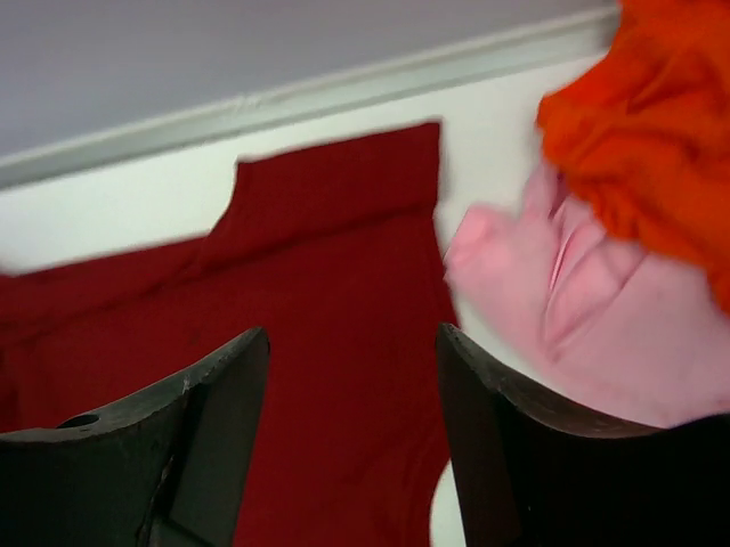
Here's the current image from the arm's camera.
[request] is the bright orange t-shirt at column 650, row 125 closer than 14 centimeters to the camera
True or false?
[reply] false
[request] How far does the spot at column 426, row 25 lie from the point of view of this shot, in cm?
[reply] Roughly 33.7 centimeters.
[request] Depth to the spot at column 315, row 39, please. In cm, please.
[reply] 34.7 centimeters.
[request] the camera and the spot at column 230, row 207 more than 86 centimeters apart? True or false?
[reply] false
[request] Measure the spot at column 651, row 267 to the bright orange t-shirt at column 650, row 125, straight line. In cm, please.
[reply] About 8.3 centimeters.
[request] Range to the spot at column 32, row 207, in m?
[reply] About 0.500 meters.
